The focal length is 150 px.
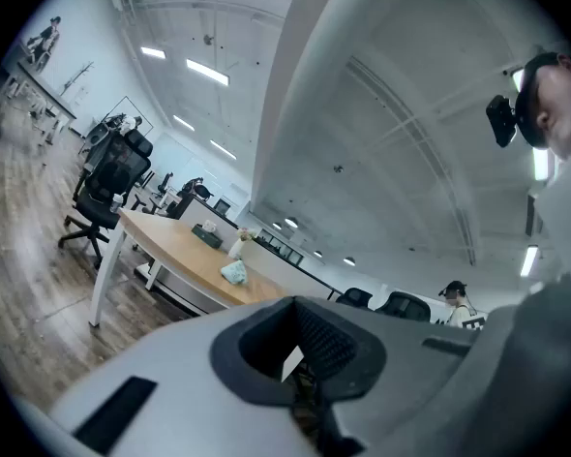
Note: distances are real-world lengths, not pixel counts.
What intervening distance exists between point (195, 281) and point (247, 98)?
3.663 metres

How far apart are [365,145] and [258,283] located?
9.923ft

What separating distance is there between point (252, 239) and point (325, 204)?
13.247 feet

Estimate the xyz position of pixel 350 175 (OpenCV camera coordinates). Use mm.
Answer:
(1608, -1308, 3269)

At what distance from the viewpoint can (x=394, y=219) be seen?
11.209 feet

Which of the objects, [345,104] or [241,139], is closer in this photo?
[345,104]

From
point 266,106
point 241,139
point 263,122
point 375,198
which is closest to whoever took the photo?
point 266,106

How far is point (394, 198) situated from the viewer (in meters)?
2.915

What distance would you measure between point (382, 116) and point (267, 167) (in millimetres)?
2271

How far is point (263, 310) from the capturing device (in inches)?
3.33

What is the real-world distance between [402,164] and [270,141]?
8.095 feet

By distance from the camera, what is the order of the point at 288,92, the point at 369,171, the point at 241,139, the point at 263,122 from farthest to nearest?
1. the point at 241,139
2. the point at 369,171
3. the point at 263,122
4. the point at 288,92

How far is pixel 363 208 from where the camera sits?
3903 mm

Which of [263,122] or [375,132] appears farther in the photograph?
[375,132]

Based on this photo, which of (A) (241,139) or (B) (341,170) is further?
(A) (241,139)

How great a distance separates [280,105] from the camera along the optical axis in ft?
3.851

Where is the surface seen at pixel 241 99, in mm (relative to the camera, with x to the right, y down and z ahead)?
(-1033, -2935, 2587)

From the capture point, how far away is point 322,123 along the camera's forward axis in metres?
2.533

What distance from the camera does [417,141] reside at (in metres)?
1.498

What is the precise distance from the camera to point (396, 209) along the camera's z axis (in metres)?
3.125

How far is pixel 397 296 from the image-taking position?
0.702 m

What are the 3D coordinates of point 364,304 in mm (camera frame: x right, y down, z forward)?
(785, 770, 1251)

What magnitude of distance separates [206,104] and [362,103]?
413.6 cm
